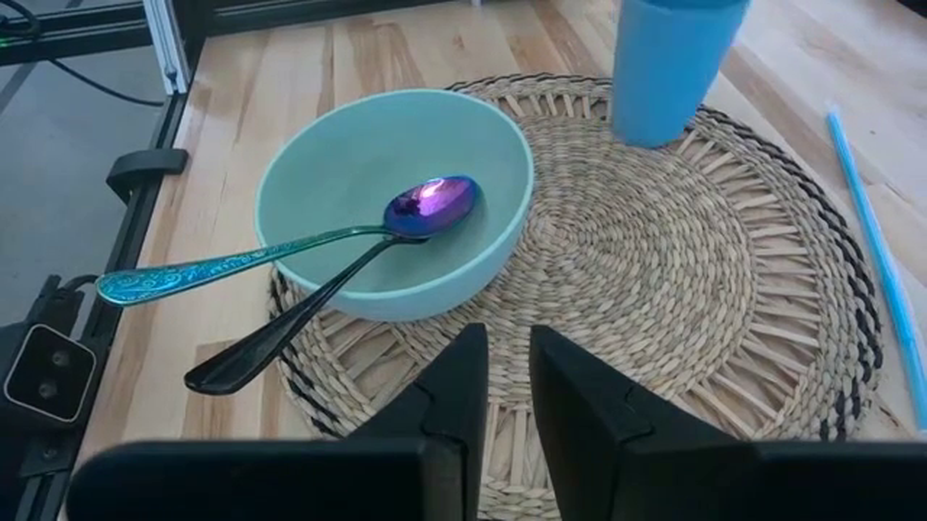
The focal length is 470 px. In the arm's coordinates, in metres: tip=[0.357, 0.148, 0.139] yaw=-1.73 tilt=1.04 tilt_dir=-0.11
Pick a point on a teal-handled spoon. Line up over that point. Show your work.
Teal-handled spoon: pixel (203, 268)
Going straight down, the gripper lands at: (514, 493)
Gap right in the picture ≈ -0.130 m
Gap up in the picture ≈ 0.070 m
Picture right, in the arm's axes = (cos(yaw), sin(yaw)) = (cos(-1.73), sin(-1.73)) = (-0.159, -0.987)
Picture up, in the arm's axes = (-sin(yaw), cos(yaw)) = (0.987, -0.159)
Move = gap right × picture right + gap up × picture up = -0.130 × (-0.159, -0.987) + 0.070 × (0.987, -0.159) = (0.090, 0.117) m
Goal = tip + move = (0.357, 0.148) + (0.090, 0.117) = (0.447, 0.265) m
Length of the move = √(0.090² + 0.117²) = 0.148 m
Lined up before moving (within 0.02 m)? 0.148 ≥ 0.02, so no
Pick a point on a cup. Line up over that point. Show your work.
Cup: pixel (674, 65)
Going straight down, the gripper lands at: (514, 493)
Gap right in the picture ≈ 0.119 m
Gap up in the picture ≈ 0.241 m
Picture right, in the arm's axes = (cos(yaw), sin(yaw)) = (cos(-1.73), sin(-1.73)) = (-0.159, -0.987)
Picture up, in the arm's axes = (-sin(yaw), cos(yaw)) = (0.987, -0.159)
Move = gap right × picture right + gap up × picture up = 0.119 × (-0.159, -0.987) + 0.241 × (0.987, -0.159) = (0.219, -0.156) m
Goal = tip + move = (0.357, 0.148) + (0.219, -0.156) = (0.576, -0.008) m
Length of the move = √(0.219² + (-0.156)²) = 0.269 m
Lined up before moving (within 0.02 m)? 0.269 ≥ 0.02, so no
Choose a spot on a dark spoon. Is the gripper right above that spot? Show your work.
Dark spoon: pixel (275, 340)
Going straight down, the gripper lands at: (514, 493)
Gap right in the picture ≈ -0.085 m
Gap up in the picture ≈ 0.030 m
Picture right, in the arm's axes = (cos(yaw), sin(yaw)) = (cos(-1.73), sin(-1.73)) = (-0.159, -0.987)
Picture up, in the arm's axes = (-sin(yaw), cos(yaw)) = (0.987, -0.159)
Move = gap right × picture right + gap up × picture up = -0.085 × (-0.159, -0.987) + 0.030 × (0.987, -0.159) = (0.043, 0.079) m
Goal = tip + move = (0.357, 0.148) + (0.043, 0.079) = (0.400, 0.227) m
Length of the move = √(0.043² + 0.079²) = 0.090 m
Lined up (within 0.02 m)? 0.090 ≥ 0.02, so no
